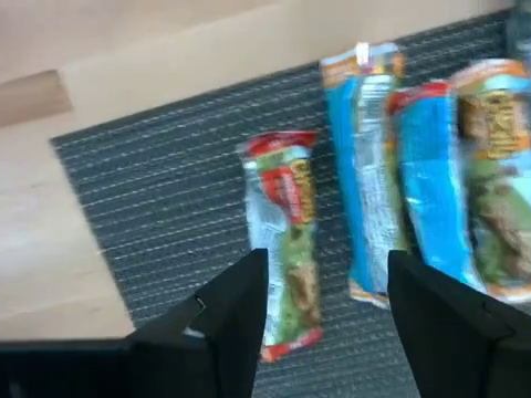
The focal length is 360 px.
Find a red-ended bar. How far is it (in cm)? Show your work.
Location: (283, 239)
Edge pixels: (277, 132), (285, 354)
Size in pixels = √((285 - 277)² + (354 - 132)²) = 222 px
Real size ≈ 12.6 cm
Distance = focal length × real size / size in pixels = 360 × 12.6 / 222 = 20.4 cm
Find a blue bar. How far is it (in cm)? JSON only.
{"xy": [364, 176], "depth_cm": 17.5}
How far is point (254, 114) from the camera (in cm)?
19.3
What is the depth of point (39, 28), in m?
0.184
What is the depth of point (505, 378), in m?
0.055
